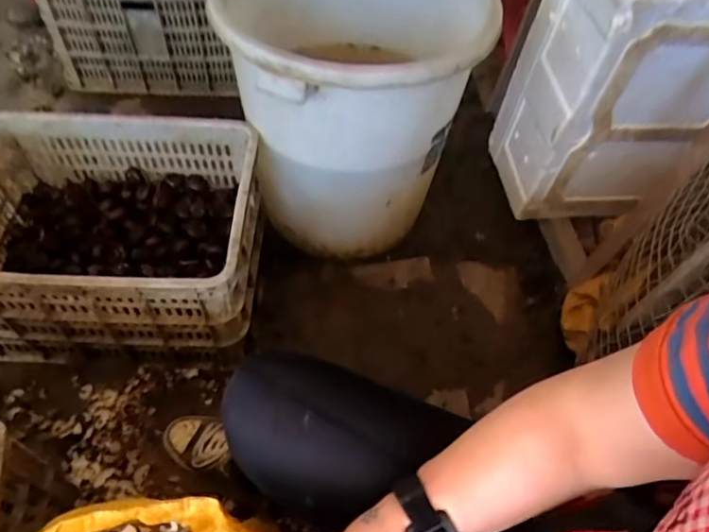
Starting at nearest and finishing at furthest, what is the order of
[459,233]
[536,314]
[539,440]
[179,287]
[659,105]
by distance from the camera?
[539,440]
[179,287]
[659,105]
[536,314]
[459,233]

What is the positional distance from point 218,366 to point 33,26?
1.393m

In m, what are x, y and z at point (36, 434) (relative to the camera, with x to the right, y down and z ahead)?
(-0.542, 0.288, 0.895)

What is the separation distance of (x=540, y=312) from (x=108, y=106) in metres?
1.244

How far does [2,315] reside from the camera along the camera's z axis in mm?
835

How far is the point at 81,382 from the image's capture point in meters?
0.955

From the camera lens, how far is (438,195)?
1311 mm

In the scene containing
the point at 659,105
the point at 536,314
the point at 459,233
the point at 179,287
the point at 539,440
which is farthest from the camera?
the point at 459,233

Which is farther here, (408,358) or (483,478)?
(408,358)

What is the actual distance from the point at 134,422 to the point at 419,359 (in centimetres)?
52.3

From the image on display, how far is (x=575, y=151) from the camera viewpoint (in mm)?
1020

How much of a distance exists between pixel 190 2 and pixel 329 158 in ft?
2.288

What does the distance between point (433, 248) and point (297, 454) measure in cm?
92.6

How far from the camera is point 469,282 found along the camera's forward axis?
1140 millimetres

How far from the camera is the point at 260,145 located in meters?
0.958

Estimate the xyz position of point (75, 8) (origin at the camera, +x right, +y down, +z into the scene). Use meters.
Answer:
(-0.676, -0.620, 1.303)

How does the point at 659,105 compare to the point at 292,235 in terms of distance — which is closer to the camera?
the point at 659,105

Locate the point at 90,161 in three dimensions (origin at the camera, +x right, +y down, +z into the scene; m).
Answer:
(-0.512, -0.202, 1.035)

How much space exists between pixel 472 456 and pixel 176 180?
86.5 centimetres

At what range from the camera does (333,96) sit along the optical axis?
77.5 cm

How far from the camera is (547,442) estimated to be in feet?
1.234

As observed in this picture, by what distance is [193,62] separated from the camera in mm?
1437

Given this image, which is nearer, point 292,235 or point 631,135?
point 631,135
